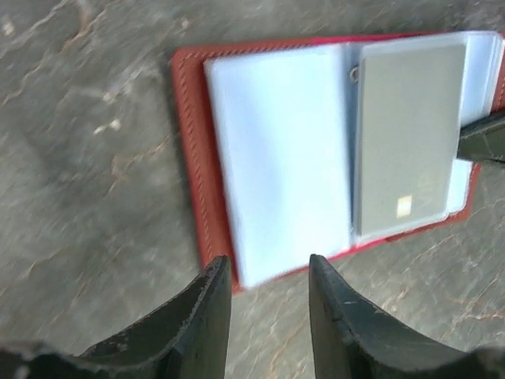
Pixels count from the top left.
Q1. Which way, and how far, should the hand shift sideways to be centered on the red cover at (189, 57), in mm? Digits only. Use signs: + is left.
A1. +29

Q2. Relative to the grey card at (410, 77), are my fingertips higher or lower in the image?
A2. lower

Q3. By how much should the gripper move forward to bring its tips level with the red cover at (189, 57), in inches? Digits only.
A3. 2.6

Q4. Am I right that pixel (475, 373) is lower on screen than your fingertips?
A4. yes

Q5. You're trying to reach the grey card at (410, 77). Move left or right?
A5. right

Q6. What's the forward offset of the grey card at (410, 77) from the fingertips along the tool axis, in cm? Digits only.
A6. 8.2

